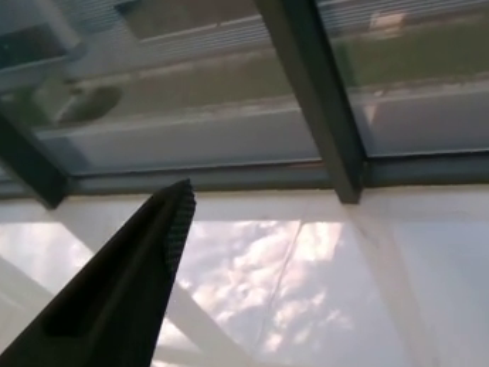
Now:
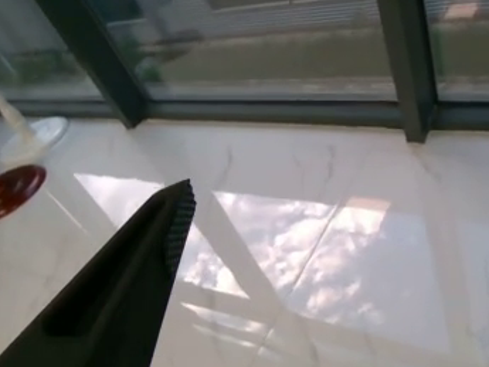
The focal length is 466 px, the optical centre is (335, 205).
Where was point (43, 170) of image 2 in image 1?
out of view
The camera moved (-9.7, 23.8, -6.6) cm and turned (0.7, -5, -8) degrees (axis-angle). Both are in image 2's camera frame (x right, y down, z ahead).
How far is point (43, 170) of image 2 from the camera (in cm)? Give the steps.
Same point in image 1: out of view, so can't triangulate
Depth by eye ≈ 215.4 cm
